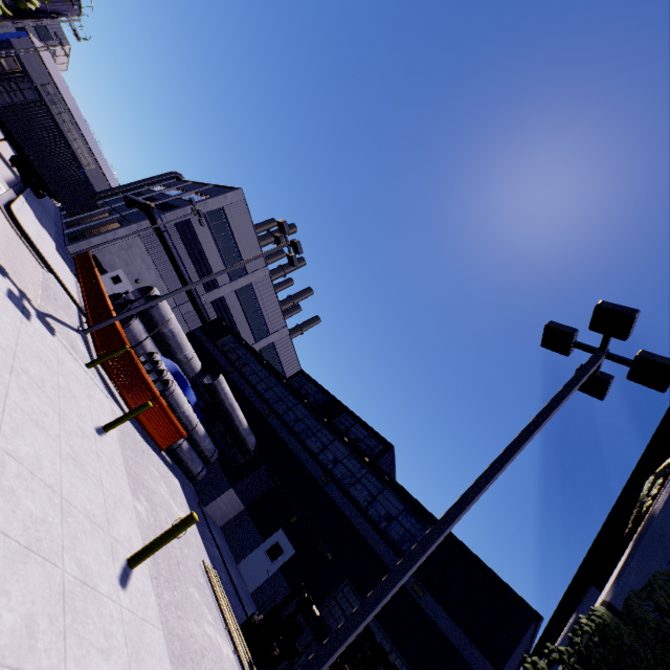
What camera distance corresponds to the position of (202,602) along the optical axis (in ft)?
28.3

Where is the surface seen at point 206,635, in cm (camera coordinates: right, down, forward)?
(-291, 683, 760)

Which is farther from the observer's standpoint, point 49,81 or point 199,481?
point 49,81

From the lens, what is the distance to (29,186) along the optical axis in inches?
946

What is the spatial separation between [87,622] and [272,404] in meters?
17.7

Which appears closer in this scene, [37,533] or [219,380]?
[37,533]

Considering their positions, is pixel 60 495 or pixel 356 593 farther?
pixel 356 593

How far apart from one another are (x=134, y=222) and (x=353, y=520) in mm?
28356

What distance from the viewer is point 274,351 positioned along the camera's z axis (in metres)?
41.4

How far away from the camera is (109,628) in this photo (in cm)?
424

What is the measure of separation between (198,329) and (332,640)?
98.7 ft

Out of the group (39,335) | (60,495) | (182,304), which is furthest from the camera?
(182,304)

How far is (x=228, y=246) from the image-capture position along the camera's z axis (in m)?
33.4

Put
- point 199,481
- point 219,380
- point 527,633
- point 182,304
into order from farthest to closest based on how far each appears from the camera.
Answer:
point 182,304 > point 199,481 > point 219,380 > point 527,633

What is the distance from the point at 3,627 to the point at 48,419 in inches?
156

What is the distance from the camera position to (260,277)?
36.3m

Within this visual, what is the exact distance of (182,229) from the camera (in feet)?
99.2

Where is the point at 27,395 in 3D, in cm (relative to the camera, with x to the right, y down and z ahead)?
(-529, 104, 577)

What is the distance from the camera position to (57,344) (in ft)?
29.4

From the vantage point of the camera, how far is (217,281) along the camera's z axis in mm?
33844

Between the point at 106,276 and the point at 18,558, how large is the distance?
30.2 metres

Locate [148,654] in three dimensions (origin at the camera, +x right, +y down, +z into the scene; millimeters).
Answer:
(-2626, 4494, 4707)

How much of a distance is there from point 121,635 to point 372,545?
11.3 m
